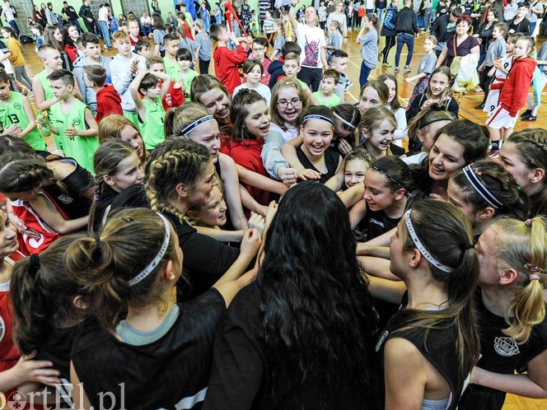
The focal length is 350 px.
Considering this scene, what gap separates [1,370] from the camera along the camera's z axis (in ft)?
5.48

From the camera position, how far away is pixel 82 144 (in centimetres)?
372

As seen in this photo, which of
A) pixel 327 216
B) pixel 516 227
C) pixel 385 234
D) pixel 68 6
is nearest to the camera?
pixel 327 216

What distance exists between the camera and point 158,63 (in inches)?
174

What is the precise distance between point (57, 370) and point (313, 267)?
3.62ft

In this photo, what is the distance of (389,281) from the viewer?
160cm

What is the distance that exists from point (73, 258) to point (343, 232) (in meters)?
0.83

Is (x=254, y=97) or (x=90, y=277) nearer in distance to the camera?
(x=90, y=277)

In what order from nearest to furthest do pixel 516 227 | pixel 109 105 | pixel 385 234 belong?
pixel 516 227
pixel 385 234
pixel 109 105

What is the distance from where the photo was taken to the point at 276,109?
2.96 m

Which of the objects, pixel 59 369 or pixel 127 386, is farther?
pixel 59 369

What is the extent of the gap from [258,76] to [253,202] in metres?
2.59

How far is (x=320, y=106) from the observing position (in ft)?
8.29

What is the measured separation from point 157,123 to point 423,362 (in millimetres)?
3632

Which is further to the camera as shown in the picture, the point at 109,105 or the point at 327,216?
the point at 109,105

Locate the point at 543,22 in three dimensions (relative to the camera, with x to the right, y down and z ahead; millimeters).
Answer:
(12211, -8258, 15279)

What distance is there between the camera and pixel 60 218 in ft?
7.48

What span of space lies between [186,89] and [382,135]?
11.9 ft

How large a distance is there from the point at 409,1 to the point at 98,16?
14815 millimetres

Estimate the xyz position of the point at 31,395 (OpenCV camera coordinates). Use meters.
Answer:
(-1.00, 0.79, 1.55)

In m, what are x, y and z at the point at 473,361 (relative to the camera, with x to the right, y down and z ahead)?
(0.69, 0.54, 1.18)

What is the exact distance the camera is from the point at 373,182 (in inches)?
76.4

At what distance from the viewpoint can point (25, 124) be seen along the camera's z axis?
4.10 m
